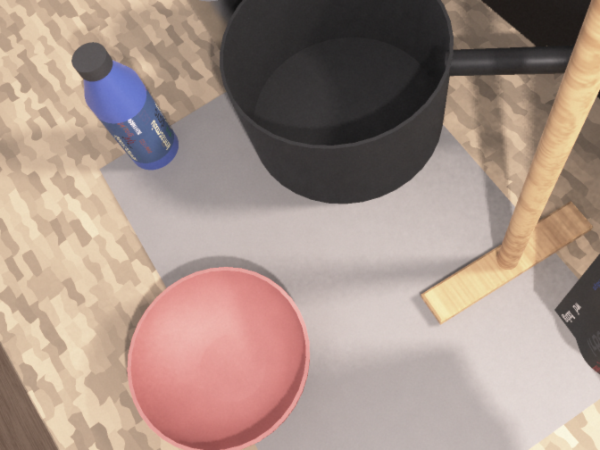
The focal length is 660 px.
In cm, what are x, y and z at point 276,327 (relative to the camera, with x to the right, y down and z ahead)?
(-2.1, 9.0, 58.4)

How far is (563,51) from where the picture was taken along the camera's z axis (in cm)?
51.1

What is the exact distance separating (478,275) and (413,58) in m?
0.241

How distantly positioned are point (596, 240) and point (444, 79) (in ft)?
0.668

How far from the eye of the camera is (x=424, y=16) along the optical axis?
1.991 ft

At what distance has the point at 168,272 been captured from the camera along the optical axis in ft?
2.079

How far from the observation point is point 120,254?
0.651 metres

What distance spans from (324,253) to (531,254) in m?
0.184

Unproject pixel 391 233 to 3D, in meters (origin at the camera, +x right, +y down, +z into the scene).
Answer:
(0.085, 0.008, 0.615)

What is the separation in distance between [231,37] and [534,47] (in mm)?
259

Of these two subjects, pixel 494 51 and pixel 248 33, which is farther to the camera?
pixel 248 33

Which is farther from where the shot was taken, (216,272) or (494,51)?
(216,272)

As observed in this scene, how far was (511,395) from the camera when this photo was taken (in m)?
0.545

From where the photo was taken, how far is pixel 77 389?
0.606 m

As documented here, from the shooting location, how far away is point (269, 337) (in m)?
0.589

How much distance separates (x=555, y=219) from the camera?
22.99 inches
